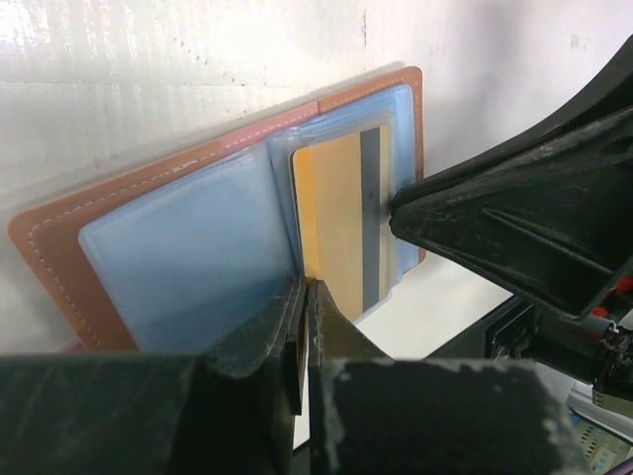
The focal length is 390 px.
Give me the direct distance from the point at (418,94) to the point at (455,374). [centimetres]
17.3
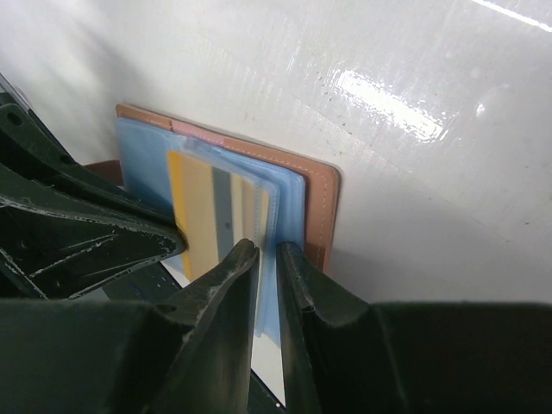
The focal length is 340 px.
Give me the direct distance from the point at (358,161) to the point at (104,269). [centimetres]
15.5
